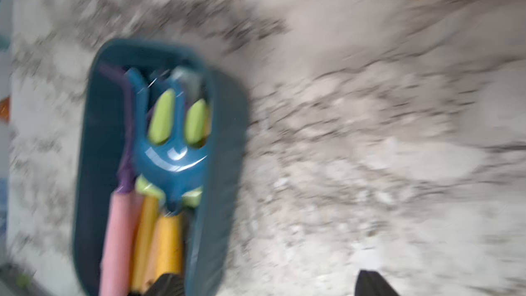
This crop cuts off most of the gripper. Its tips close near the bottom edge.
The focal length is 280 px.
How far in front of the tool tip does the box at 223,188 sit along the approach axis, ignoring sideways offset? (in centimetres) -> About 11.7 cm
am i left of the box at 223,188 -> No
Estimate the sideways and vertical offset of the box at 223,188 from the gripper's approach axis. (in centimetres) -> 3.6 cm to the left, 4.7 cm down
